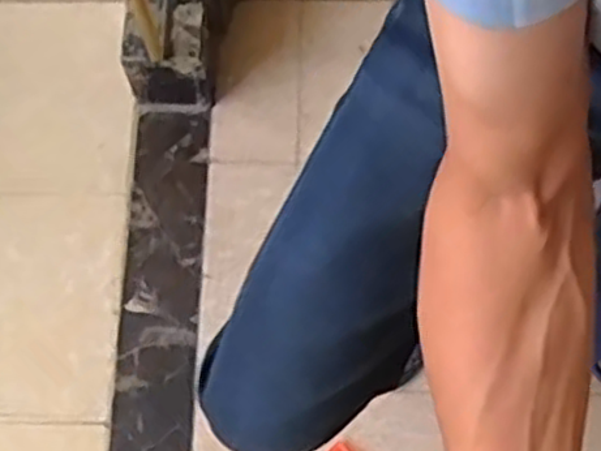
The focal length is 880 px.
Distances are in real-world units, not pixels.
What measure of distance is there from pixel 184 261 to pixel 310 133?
9.64 inches

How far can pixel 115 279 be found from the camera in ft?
3.63

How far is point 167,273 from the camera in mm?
1104

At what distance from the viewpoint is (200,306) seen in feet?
3.57

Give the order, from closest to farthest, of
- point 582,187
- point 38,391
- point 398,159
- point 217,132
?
point 582,187
point 398,159
point 38,391
point 217,132

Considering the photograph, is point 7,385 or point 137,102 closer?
point 7,385

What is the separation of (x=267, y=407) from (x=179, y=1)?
2.137ft

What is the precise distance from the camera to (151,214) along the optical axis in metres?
1.14

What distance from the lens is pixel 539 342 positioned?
16.73 inches

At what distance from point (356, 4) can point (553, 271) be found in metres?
0.87

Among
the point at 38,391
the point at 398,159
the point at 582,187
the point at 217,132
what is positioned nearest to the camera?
the point at 582,187

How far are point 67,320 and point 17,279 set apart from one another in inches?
3.37

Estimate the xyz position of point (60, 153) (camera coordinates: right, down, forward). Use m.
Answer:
(-0.323, -0.097, 1.187)

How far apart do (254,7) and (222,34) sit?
0.06 meters

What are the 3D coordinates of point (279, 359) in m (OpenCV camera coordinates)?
(-0.015, 0.093, 0.609)

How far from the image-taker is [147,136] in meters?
1.18

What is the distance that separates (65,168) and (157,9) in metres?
0.25

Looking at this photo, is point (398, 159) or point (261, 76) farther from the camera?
point (261, 76)

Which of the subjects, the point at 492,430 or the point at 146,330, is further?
the point at 146,330

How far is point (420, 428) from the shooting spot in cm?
101.8

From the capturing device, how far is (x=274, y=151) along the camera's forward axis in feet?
3.84

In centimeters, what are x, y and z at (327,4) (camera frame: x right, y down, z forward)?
(3.8, -30.6, 122.3)

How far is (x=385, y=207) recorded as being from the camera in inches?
23.02
